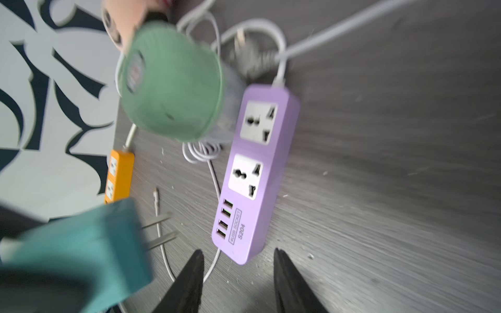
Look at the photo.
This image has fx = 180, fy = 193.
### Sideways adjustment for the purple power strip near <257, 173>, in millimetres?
From here, 14 millimetres right.

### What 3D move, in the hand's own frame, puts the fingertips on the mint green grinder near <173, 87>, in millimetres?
Move 49 millimetres left, 74 millimetres up and 69 millimetres forward.

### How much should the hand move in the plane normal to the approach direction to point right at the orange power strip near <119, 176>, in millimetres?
In the gripper's own frame, pointing the fingers straight at the orange power strip near <119, 176> calls for a shift of 262 millimetres left and 112 millimetres down.

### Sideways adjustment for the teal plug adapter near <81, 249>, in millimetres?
From here, 70 millimetres left.

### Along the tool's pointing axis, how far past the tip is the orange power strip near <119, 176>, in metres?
It's 0.252 metres.

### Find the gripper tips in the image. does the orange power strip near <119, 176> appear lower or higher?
The orange power strip near <119, 176> is higher in the image.

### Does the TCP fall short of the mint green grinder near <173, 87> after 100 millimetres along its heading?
No.

